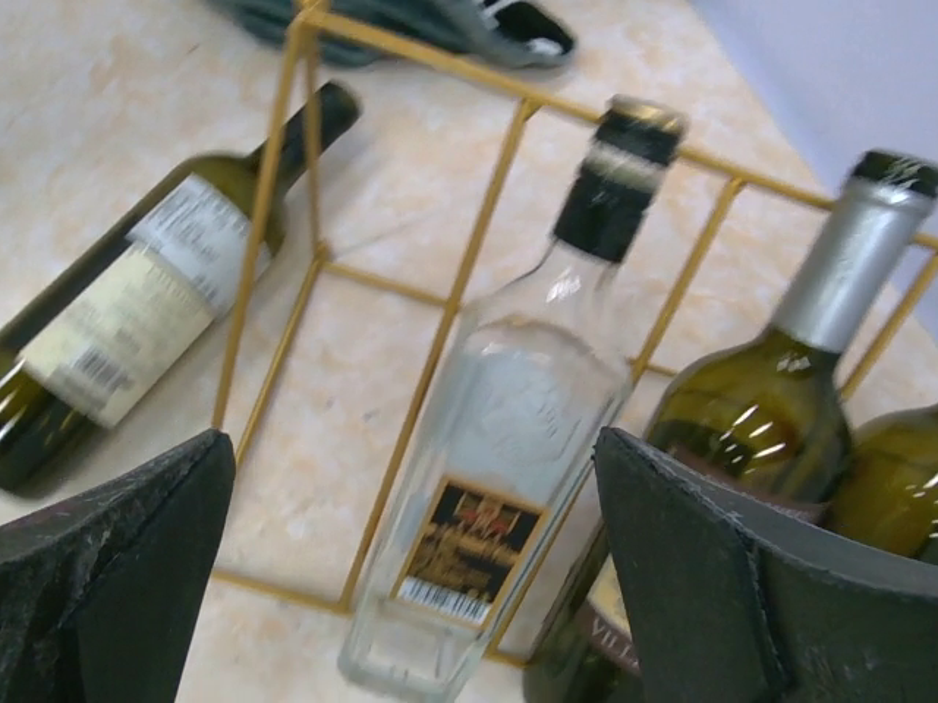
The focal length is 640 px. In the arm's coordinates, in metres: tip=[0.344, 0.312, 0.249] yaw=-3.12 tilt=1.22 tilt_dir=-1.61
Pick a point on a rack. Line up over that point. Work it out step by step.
Rack: at (437, 62)
Going straight down, the gripper lands at: (356, 525)
Gap right in the image ≈ 0.011 m
Gap up in the image ≈ 0.148 m
Image right, in the arm's axes = (cos(yaw), sin(yaw)) = (cos(-3.12), sin(-3.12)) = (-1.000, -0.022)
Image up, in the arm's axes = (-sin(yaw), cos(yaw)) = (0.022, -1.000)
Move = gap right × image right + gap up × image up = 0.011 × (-1.000, -0.022) + 0.148 × (0.022, -1.000) = (-0.008, -0.148) m
Target = tip + move = (0.344, 0.312) + (-0.008, -0.148) = (0.336, 0.164) m
Distance to move = √((-0.008)² + (-0.148)²) = 0.148 m
Lined up already (within 0.02 m)? 0.148 ≥ 0.02, so no
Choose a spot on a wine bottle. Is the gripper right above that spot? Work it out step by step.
Wine bottle: at (532, 387)
Going straight down, the gripper lands at: (356, 525)
Gap right in the image ≈ 0.052 m
Gap up in the image ≈ 0.037 m
Image right, in the arm's axes = (cos(yaw), sin(yaw)) = (cos(-3.12), sin(-3.12)) = (-1.000, -0.022)
Image up, in the arm's axes = (-sin(yaw), cos(yaw)) = (0.022, -1.000)
Move = gap right × image right + gap up × image up = 0.052 × (-1.000, -0.022) + 0.037 × (0.022, -1.000) = (-0.051, -0.038) m
Target = tip + move = (0.344, 0.312) + (-0.051, -0.038) = (0.293, 0.274) m
Distance to move = √((-0.051)² + (-0.038)²) = 0.064 m
Lined up (within 0.02 m)? 0.064 ≥ 0.02, so no
